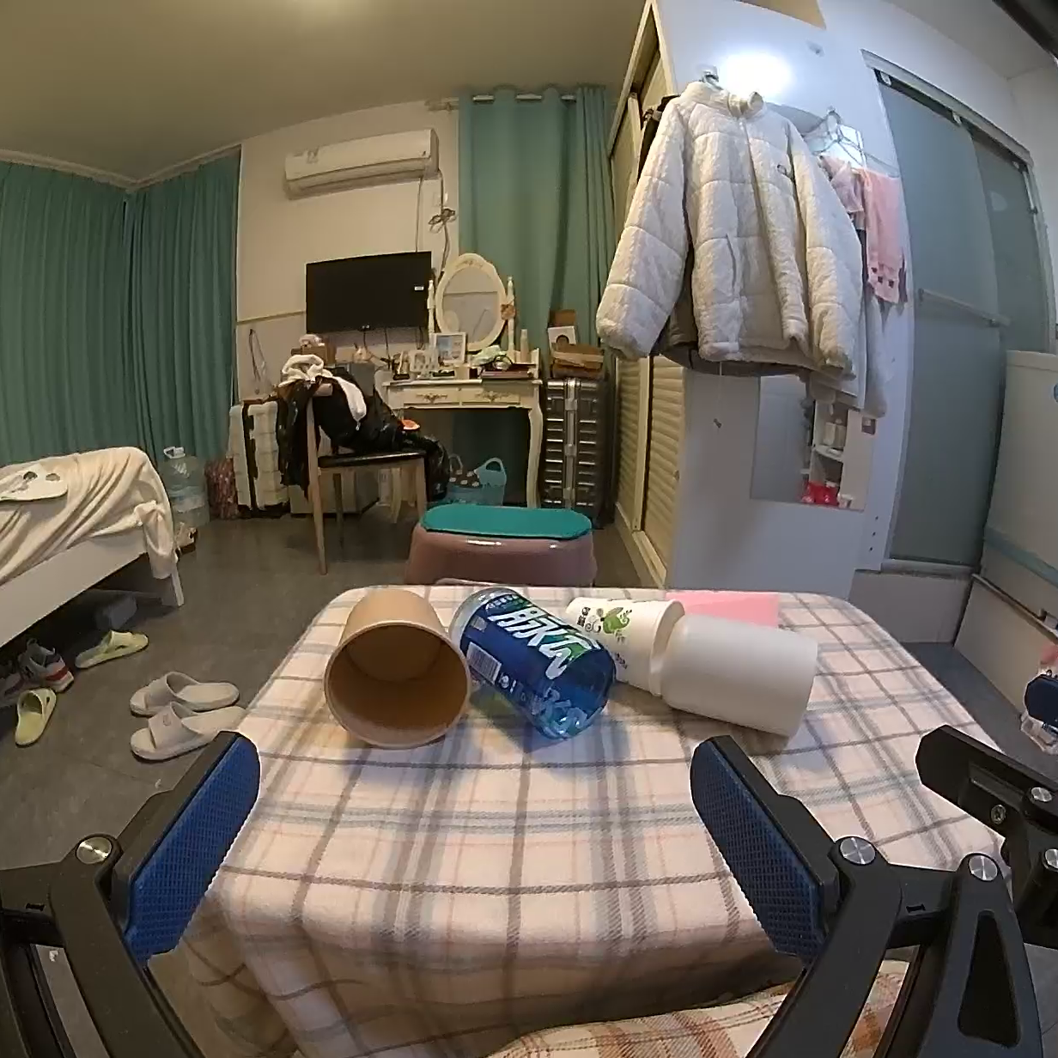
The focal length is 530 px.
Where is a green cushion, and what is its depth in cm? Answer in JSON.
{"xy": [507, 521], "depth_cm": 96.2}
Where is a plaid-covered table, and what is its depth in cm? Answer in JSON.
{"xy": [493, 842], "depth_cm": 25.4}
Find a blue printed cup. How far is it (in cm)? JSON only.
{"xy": [537, 660], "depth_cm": 31.2}
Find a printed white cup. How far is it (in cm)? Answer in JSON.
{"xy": [618, 626], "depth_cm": 36.4}
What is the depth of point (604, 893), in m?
0.22
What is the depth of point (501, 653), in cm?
33.7
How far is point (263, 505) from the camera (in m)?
2.79
